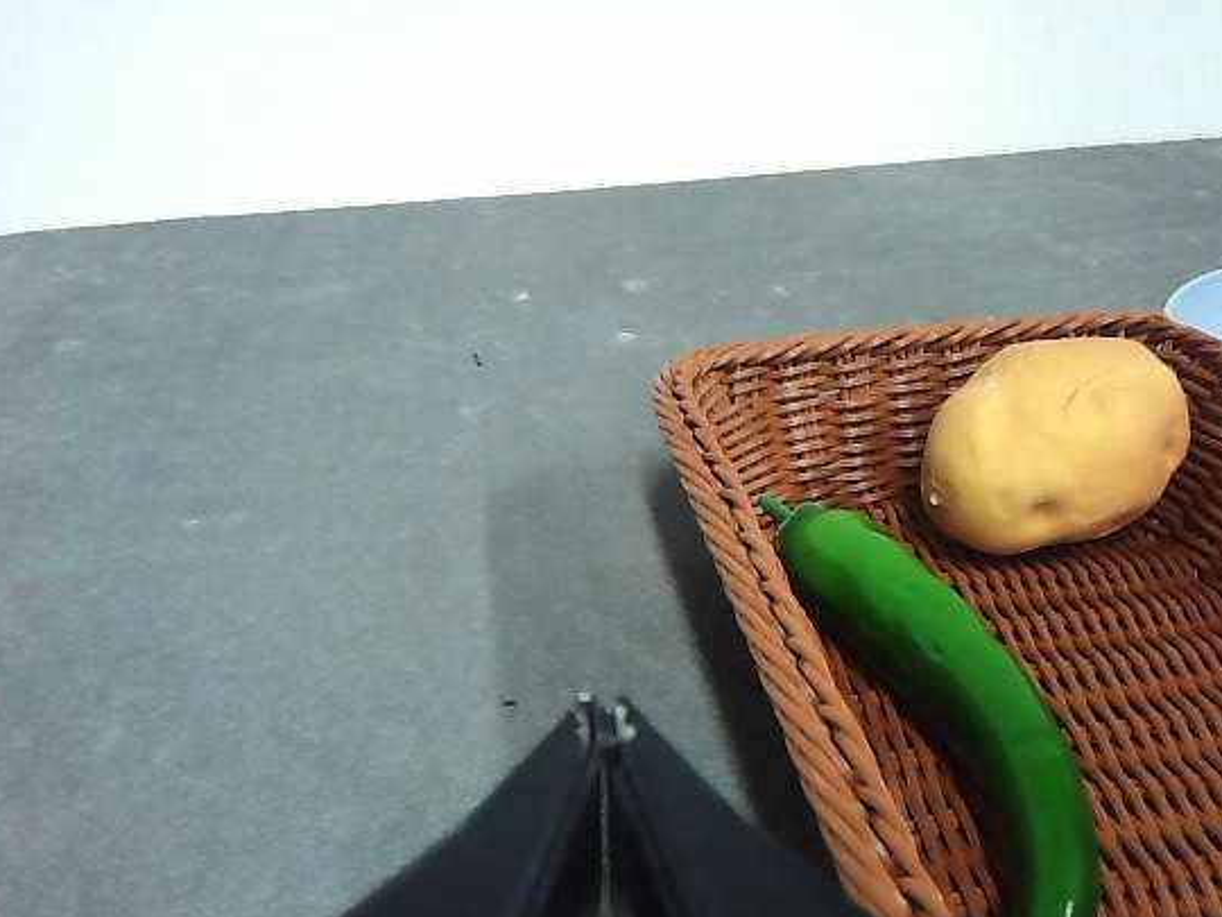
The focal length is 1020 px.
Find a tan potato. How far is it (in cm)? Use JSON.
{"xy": [1062, 442], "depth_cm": 29.9}
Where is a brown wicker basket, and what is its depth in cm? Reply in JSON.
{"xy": [1162, 635], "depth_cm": 30.1}
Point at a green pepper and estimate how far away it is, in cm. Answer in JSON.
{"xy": [895, 614], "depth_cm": 27.2}
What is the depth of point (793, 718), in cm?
21.1
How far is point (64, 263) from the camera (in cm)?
65.0
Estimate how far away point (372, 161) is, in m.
0.72
